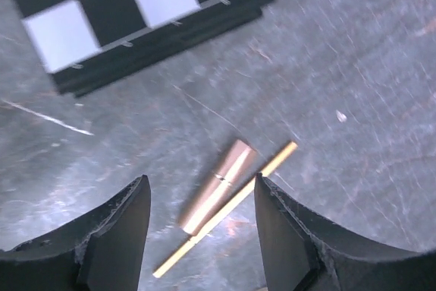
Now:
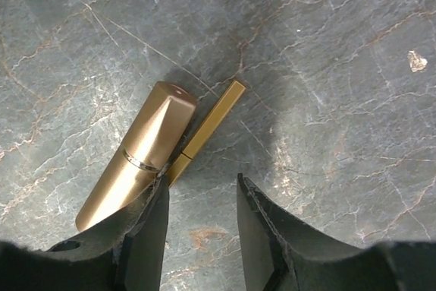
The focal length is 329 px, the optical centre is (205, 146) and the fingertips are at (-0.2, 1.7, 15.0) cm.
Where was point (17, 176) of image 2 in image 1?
[116, 188]
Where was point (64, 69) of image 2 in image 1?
[158, 120]
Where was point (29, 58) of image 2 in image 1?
[138, 114]
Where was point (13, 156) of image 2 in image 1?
[114, 175]
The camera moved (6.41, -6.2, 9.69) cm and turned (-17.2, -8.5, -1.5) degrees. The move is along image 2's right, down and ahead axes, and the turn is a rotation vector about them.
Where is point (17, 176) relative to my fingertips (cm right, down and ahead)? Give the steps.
Same point in image 1: (116, 188)
Lens distortion: small
With the camera's turn undone = (116, 188) rotated by (17.2, 8.5, 1.5) degrees = (167, 87)
Parallax in x = 167 - 17 = 150 px
Pixels from centre = 167 - 205 = -38 px
Depth = (focal length * move right - pixels from centre * move ahead) / parallax = (329 * 6.41 - (-38) * 9.69) / 150 = (2108.89 - (-368.22)) / 150 = 2477.11 / 150 = 16.5 cm
Right of the camera = (x - centre x) * depth / focal length = (17 - 205) * 16.5 / 329 = -9.4 cm
Down from the camera = (y - centre y) * depth / focal length = (176 - 146) * 16.5 / 329 = 1.5 cm
Offset = (right, down, depth) - fingertips = (-9.4, 1.5, 16.5) - (-0.2, 1.7, 15.0) = (-9.2, -0.2, 1.5) cm
Between the fingers? no
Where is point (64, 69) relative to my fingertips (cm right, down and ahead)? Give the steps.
Same point in image 1: (158, 120)
Lens distortion: small
With the camera's turn undone = (158, 120) rotated by (17.2, 8.5, 1.5) degrees = (208, 15)
Parallax in x = 208 - 64 = 144 px
Pixels from centre = 208 - 205 = 3 px
Depth = (focal length * move right - pixels from centre * move ahead) / parallax = (329 * 6.41 - 3 * 9.69) / 144 = (2108.89 - 29.07) / 144 = 2079.82 / 144 = 14.4 cm
Right of the camera = (x - centre x) * depth / focal length = (64 - 205) * 14.4 / 329 = -6.2 cm
Down from the camera = (y - centre y) * depth / focal length = (69 - 146) * 14.4 / 329 = -3.4 cm
Offset = (right, down, depth) - fingertips = (-6.2, -3.4, 14.4) - (-0.2, 1.7, 15.0) = (-6.0, -5.1, -0.6) cm
Between the fingers? no
